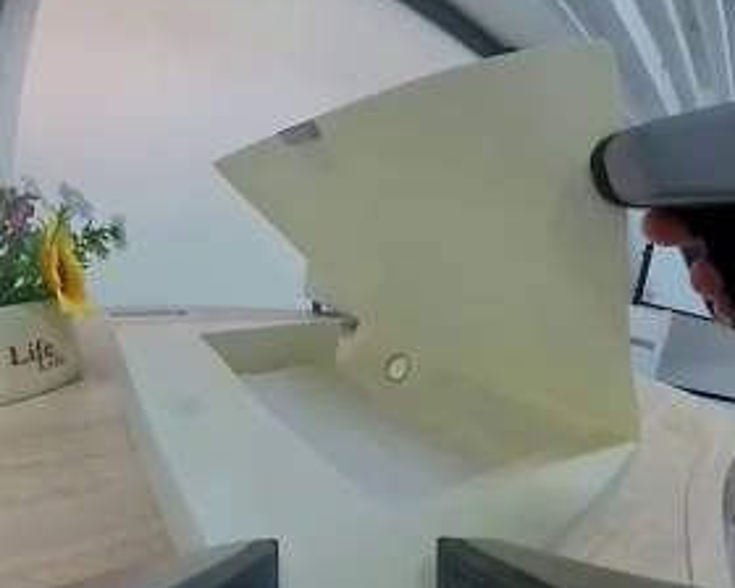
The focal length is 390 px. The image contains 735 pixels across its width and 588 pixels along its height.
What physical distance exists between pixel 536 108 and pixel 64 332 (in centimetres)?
37.0

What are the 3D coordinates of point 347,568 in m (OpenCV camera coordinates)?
(-0.006, 0.079, 0.098)

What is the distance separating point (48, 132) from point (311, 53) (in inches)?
27.53

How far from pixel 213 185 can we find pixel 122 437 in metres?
0.831

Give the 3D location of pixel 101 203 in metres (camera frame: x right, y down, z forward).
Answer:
(-0.590, -0.215, 0.789)

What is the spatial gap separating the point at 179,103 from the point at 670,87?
2338 mm

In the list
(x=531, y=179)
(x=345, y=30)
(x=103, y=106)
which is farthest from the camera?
(x=345, y=30)

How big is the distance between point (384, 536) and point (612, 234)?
0.432 ft

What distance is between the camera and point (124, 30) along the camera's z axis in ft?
2.417

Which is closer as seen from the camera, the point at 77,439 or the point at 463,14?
the point at 77,439

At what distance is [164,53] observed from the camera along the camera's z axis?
0.807 m

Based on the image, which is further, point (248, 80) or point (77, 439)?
point (248, 80)

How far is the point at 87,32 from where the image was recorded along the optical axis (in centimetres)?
68.8

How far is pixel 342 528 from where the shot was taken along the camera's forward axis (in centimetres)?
10.9

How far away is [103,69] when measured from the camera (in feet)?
2.399

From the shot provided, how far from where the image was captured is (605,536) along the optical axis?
20.1 centimetres

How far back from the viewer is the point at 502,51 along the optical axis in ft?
4.928

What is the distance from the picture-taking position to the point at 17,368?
0.811ft

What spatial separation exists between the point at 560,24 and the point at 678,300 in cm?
153.1

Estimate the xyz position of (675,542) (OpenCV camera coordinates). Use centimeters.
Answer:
(21.4, 16.4, 19.6)

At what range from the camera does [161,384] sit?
17.4 centimetres

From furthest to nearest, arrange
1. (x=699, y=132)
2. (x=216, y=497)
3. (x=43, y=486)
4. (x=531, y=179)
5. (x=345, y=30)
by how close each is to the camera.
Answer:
(x=345, y=30)
(x=43, y=486)
(x=531, y=179)
(x=216, y=497)
(x=699, y=132)

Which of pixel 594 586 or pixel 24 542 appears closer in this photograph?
pixel 594 586
